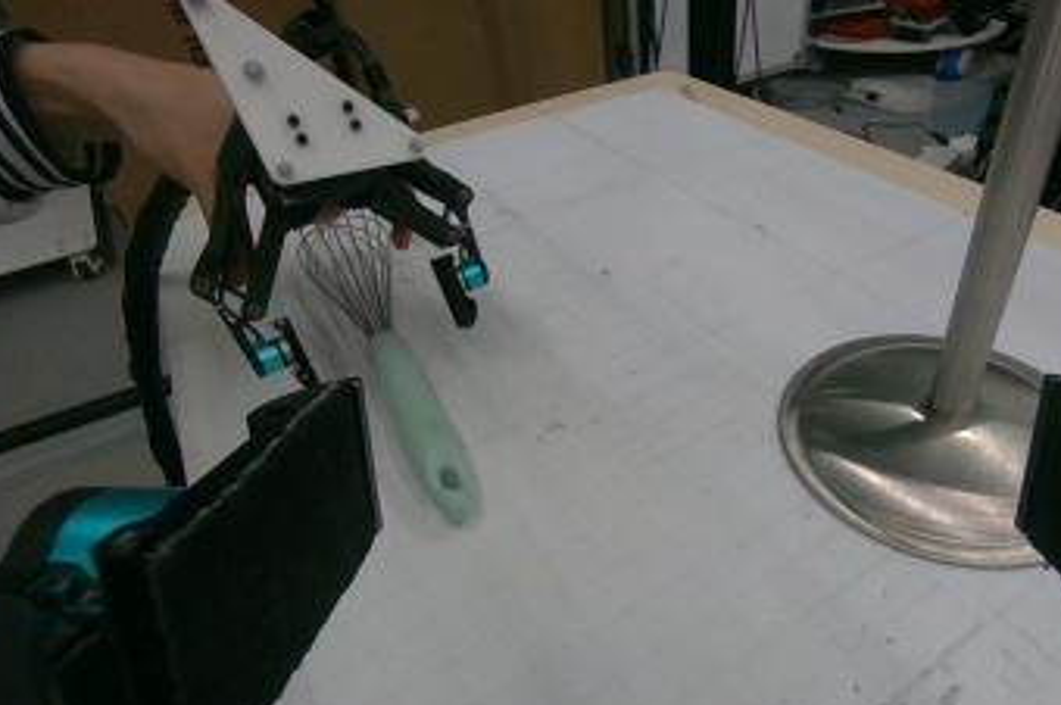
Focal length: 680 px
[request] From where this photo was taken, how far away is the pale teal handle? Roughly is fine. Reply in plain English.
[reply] I'd say 30 cm.
